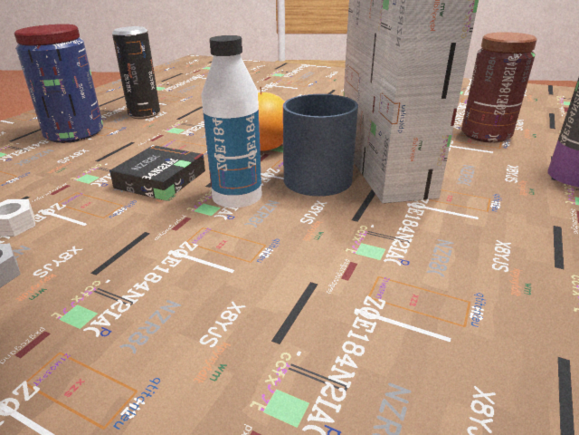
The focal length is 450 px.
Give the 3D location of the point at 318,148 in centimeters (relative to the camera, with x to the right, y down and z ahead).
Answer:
(3.0, -7.2, 46.3)

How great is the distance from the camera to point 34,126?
0.693 m

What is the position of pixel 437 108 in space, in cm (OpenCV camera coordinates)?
(13.9, -10.3, 43.1)

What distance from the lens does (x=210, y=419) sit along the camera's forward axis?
0.262m

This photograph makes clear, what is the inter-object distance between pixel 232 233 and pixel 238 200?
1.97 inches

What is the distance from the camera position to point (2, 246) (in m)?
0.376

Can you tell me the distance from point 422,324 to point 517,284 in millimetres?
98

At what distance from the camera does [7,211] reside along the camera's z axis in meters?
0.444

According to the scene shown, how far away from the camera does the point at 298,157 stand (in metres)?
0.476

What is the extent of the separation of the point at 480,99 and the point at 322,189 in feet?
0.870

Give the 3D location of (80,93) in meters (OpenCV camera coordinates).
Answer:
(-0.294, -0.173, 0.608)

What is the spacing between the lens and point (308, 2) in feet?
5.467

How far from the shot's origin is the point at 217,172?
45.5cm

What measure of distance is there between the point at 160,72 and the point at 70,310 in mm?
765

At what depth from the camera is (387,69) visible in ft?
1.409

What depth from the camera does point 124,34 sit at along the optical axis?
0.644m
